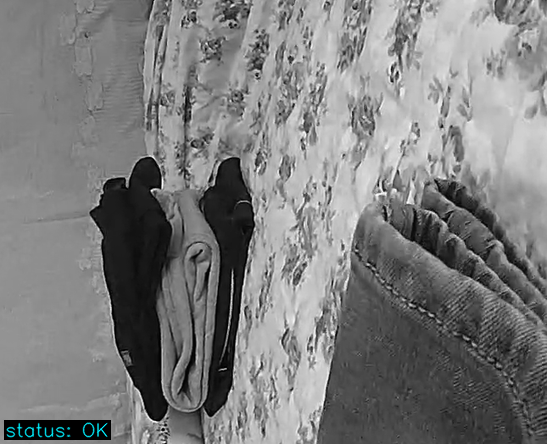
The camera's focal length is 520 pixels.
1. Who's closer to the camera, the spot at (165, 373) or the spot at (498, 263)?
spot at (498, 263)
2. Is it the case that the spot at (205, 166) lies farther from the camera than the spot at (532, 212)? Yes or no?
yes
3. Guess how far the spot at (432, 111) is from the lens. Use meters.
0.197
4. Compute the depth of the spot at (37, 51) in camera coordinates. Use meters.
0.766
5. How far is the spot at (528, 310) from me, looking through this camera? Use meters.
0.109
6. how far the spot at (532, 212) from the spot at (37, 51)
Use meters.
0.836
